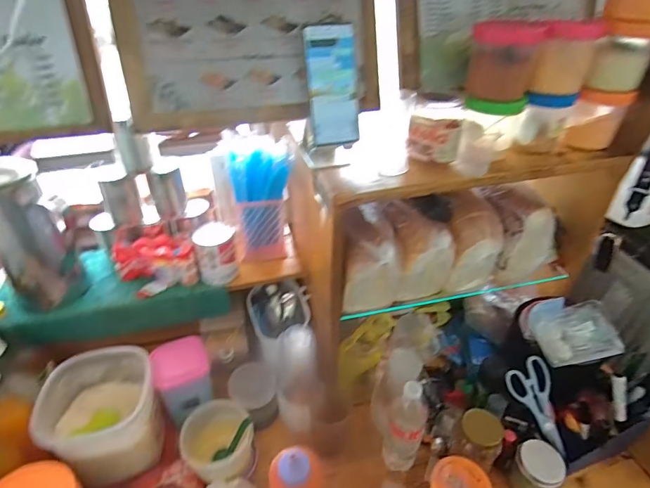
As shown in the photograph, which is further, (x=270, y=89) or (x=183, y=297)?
(x=183, y=297)

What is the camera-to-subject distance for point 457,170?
594 millimetres

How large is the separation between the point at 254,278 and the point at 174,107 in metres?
0.396

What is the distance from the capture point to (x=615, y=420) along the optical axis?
676 mm

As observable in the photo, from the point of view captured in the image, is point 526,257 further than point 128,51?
Yes

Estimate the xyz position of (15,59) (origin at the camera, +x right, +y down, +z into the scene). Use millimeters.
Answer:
(-366, -218, 478)

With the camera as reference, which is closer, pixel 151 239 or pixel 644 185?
pixel 644 185

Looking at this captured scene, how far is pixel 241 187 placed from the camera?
0.739 m

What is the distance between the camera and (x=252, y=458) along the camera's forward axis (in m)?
0.731

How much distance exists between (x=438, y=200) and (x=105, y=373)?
652 millimetres

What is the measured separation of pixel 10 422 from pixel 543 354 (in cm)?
89.3

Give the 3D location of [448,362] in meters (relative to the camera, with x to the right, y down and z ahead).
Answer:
(0.267, 0.256, 0.873)

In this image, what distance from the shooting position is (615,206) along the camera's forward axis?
2.317 ft

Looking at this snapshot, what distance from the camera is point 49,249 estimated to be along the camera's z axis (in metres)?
0.713

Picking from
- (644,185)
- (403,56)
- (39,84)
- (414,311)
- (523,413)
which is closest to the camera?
(39,84)

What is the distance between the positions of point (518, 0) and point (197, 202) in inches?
26.31

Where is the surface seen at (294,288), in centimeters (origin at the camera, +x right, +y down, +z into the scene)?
(-6.6, 9.6, 86.7)

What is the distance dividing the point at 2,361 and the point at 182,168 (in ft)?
1.470

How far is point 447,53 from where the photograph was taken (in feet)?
2.011

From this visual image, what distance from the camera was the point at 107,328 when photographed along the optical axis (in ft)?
2.568

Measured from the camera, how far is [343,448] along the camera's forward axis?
2.369ft

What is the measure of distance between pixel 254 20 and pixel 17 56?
287mm

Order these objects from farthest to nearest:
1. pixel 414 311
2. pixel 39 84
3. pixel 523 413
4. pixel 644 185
pixel 414 311
pixel 523 413
pixel 644 185
pixel 39 84
